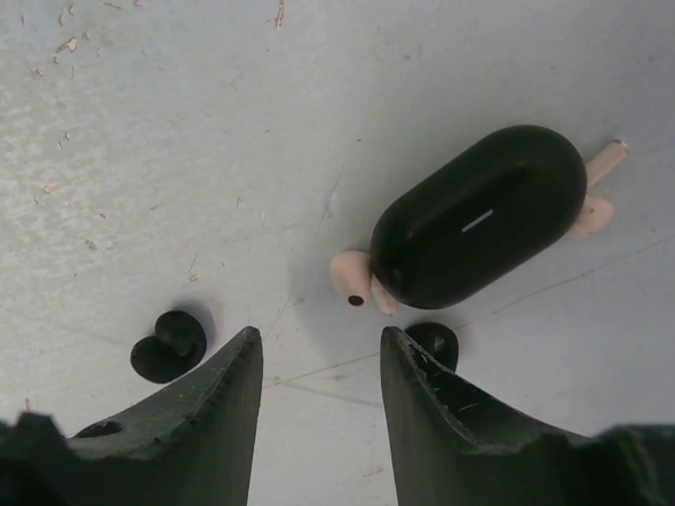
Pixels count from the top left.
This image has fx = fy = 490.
Would sliding the black earbud @ [167, 346] leftward in the image start closing the horizontal gap to the pale pink earbud @ [352, 278]?
no
To bring the black earbud @ [167, 346] into the middle of the view after focusing on the pale pink earbud @ [352, 278], should I tell the operator to pan left or right?
left
Which image direction, right or left, takes a centred tool toward the shut black case @ [478, 218]?
right
